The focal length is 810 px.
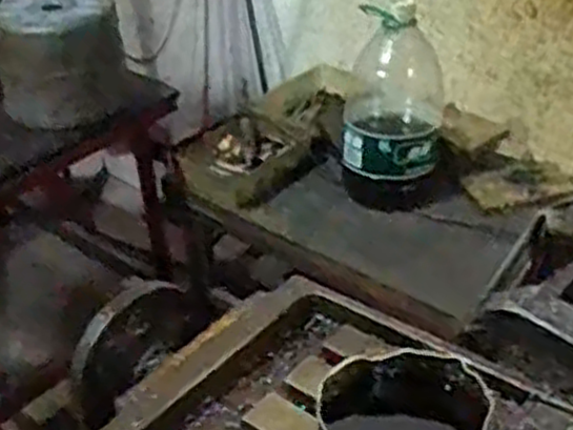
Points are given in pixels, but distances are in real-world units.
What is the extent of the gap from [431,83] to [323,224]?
0.327 meters

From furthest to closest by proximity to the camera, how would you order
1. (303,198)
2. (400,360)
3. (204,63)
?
(204,63), (303,198), (400,360)

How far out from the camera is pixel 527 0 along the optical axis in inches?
68.87

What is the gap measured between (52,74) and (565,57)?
1025 millimetres

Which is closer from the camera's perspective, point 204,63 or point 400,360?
point 400,360

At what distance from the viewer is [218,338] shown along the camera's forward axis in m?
0.678

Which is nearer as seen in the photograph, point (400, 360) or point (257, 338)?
point (400, 360)

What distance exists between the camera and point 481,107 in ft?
6.368

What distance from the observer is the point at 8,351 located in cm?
198.2

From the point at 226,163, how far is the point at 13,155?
0.487 meters

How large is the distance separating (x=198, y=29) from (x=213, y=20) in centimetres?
4.9

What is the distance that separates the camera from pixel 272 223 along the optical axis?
1560 mm

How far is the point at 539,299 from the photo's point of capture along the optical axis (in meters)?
0.675

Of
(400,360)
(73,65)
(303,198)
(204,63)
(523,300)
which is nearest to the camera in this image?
(400,360)

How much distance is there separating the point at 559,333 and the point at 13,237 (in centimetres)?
227.2

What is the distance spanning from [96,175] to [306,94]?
3.370 feet

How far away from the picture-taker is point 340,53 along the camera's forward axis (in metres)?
2.104

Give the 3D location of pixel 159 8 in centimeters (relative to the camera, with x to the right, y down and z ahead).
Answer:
(-34.3, -54.8, 218.4)

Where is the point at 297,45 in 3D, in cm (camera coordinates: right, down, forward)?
(2.0, -42.9, 213.1)

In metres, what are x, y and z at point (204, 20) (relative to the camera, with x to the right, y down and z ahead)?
(-0.225, -0.520, 2.216)

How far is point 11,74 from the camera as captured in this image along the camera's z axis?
58.52 inches

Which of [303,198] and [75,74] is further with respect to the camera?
[303,198]

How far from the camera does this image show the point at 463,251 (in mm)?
1619
